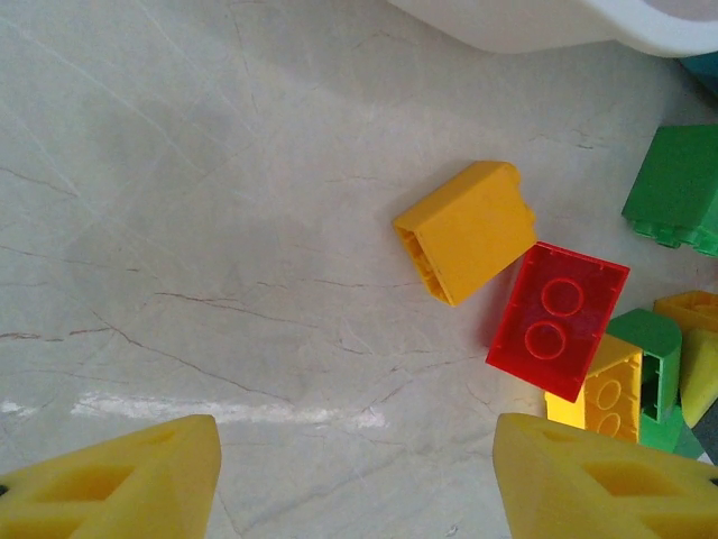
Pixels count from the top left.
<question>In this picture, how far from the camera is the surface at (421, 72) in metres? Number only.</question>
<answer>0.135</answer>
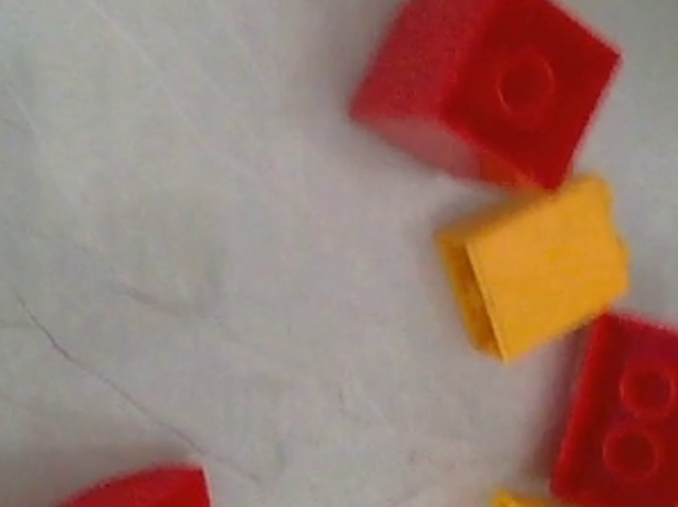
<question>In this picture, how far from the camera is the surface at (178, 326) in metres? Number only.</question>
<answer>0.187</answer>
